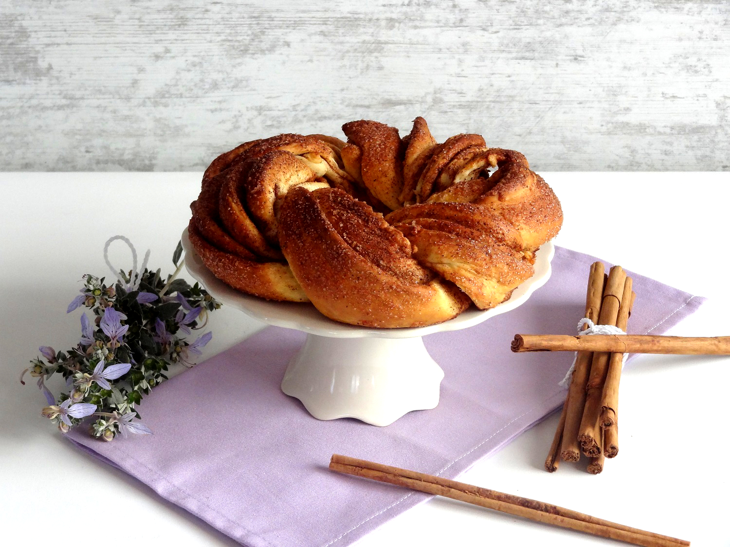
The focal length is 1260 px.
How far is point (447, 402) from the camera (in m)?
0.845
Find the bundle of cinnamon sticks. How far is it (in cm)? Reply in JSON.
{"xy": [595, 379], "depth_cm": 82.6}
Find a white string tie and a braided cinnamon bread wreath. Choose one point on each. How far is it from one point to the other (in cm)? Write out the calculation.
White string tie: at (586, 332), depth: about 87.8 cm
Braided cinnamon bread wreath: at (375, 222), depth: about 76.6 cm
Gap across the image: about 16.5 cm
Depth gap = 87.8 - 76.6 = 11.2 cm
Distance = sqrt(gap across the image^2 + depth gap^2) = sqrt(16.5^2 + 11.2^2) = 19.9 cm
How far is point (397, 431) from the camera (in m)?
0.816
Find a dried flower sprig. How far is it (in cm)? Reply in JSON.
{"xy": [122, 347], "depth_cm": 82.7}
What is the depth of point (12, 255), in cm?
103.4
